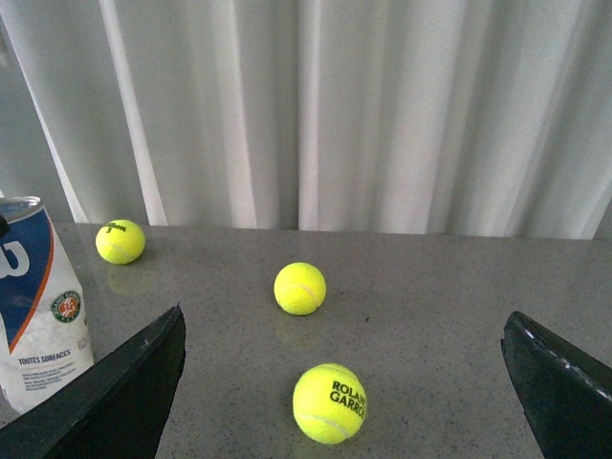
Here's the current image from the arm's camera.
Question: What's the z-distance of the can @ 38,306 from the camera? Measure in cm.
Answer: Its depth is about 30.5 centimetres.

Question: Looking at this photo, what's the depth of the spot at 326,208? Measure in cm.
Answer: Close to 68.8 centimetres.

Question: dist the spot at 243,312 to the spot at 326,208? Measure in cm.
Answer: That's roughly 25.9 centimetres.

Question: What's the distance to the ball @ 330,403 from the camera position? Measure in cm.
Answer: Somewhere near 33.3 centimetres.

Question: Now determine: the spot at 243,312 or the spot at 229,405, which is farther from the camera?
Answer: The more distant is the spot at 243,312.

